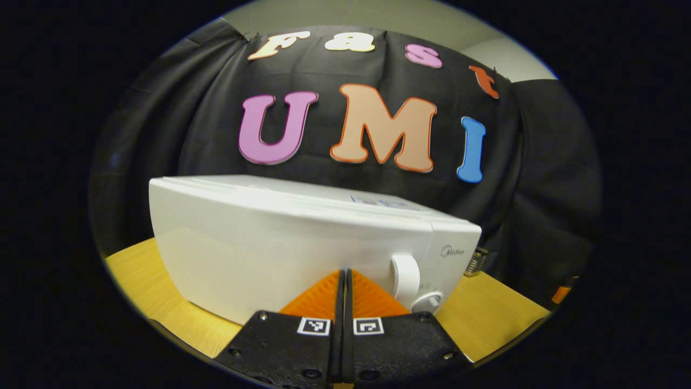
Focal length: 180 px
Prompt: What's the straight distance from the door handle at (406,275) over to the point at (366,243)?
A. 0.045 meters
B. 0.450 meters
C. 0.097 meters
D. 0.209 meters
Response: A. 0.045 meters

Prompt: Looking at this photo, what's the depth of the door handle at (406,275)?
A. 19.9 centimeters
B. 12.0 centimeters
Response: B. 12.0 centimeters

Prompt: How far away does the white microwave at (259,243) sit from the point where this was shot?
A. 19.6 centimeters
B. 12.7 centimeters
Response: B. 12.7 centimeters

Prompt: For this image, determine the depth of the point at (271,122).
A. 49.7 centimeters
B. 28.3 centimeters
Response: A. 49.7 centimeters

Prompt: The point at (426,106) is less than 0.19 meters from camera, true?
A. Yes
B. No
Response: B. No

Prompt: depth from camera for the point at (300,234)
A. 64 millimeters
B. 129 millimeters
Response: B. 129 millimeters

